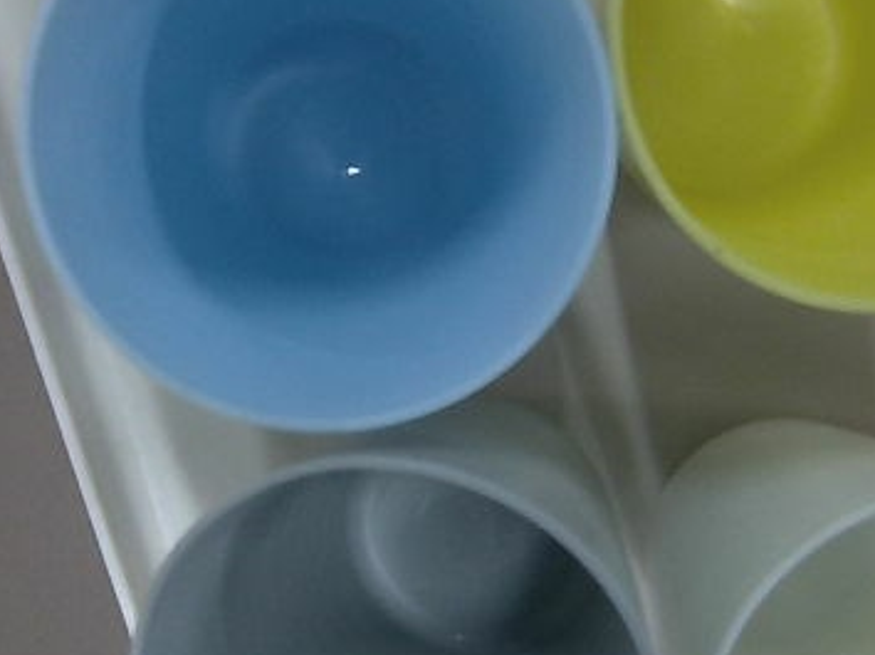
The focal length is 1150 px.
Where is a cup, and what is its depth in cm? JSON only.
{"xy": [320, 107], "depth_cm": 22.3}
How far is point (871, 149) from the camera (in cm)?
20.4
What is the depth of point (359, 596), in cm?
23.6
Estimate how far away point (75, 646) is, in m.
0.242
